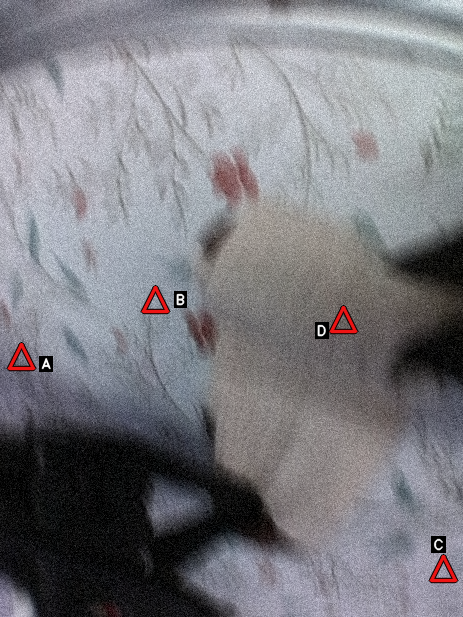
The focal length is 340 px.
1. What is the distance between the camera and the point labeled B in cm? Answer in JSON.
{"value_cm": 14.7}
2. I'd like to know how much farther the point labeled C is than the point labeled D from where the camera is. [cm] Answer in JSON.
{"value_cm": 5.0}
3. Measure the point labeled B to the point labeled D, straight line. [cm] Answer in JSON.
{"value_cm": 9.0}
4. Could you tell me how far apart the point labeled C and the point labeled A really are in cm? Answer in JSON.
{"value_cm": 29.3}
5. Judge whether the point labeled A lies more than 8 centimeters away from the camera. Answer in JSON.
{"value": true}
